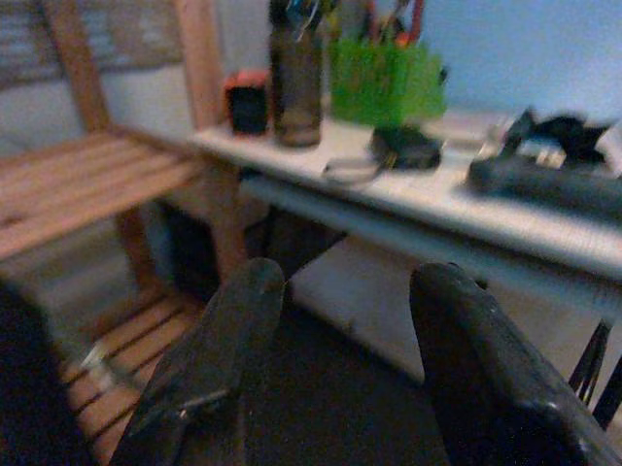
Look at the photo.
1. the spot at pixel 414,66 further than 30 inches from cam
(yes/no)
no
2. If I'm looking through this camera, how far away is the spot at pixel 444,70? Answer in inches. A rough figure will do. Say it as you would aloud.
twenty-four inches
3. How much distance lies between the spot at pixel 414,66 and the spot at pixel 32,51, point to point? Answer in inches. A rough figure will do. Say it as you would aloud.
twenty-nine inches
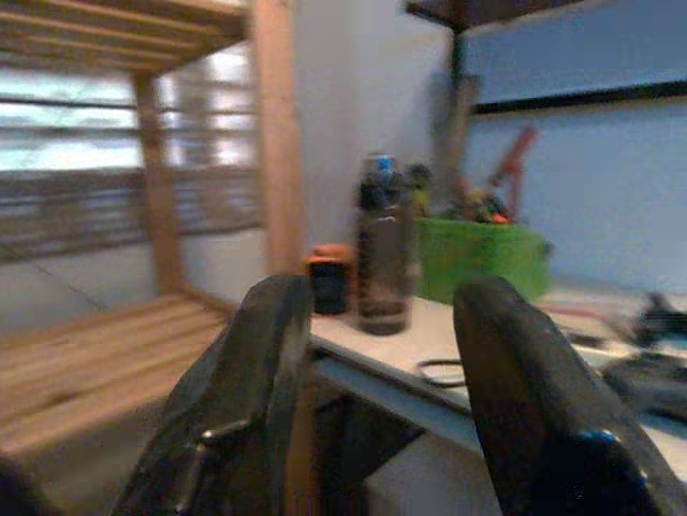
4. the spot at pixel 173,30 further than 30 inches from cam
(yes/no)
no
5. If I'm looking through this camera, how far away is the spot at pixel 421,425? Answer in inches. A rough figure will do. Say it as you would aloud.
nineteen inches
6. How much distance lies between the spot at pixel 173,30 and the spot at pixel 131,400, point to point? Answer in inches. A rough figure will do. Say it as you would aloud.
eighteen inches
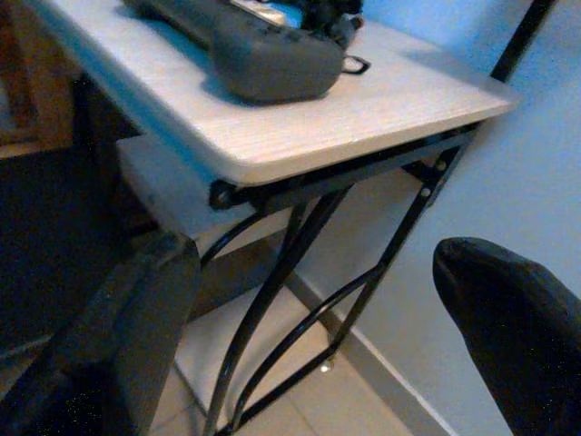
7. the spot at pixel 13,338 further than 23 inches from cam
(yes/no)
no
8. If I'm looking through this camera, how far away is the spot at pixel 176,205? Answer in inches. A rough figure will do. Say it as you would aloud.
twenty-five inches
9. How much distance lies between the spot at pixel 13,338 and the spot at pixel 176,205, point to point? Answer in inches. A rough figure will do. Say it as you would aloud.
thirteen inches
